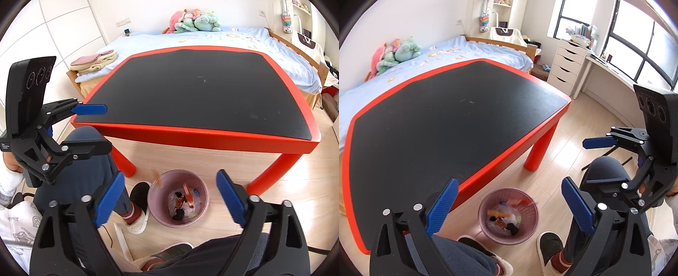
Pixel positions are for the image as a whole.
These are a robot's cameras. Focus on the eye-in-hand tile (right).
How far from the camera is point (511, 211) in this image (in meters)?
0.558

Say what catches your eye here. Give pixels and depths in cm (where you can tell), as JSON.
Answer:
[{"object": "red-rimmed table", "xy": [445, 127], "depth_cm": 23.8}, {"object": "bed", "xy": [402, 70]}, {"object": "pink see-through bin", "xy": [531, 232]}]

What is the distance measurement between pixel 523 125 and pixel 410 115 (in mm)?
275

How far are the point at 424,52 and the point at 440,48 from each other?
7.20 inches

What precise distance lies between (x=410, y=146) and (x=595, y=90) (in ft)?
7.173

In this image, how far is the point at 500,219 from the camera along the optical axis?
0.527 metres

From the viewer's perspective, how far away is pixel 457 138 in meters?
0.227

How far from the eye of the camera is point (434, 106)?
0.904 feet

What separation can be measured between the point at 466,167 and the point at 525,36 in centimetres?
230.9

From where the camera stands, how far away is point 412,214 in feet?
0.177

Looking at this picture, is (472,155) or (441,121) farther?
(441,121)

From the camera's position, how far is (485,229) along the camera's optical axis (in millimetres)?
345

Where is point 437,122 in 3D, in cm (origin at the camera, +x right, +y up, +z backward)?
(-15.4, 4.5, -24.4)

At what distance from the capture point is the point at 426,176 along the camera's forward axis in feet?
0.560

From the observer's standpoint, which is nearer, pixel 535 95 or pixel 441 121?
pixel 441 121

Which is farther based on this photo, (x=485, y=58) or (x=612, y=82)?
(x=612, y=82)

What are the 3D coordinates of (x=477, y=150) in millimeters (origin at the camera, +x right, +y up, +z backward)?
(-54, -12, -216)

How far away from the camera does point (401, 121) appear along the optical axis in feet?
0.754
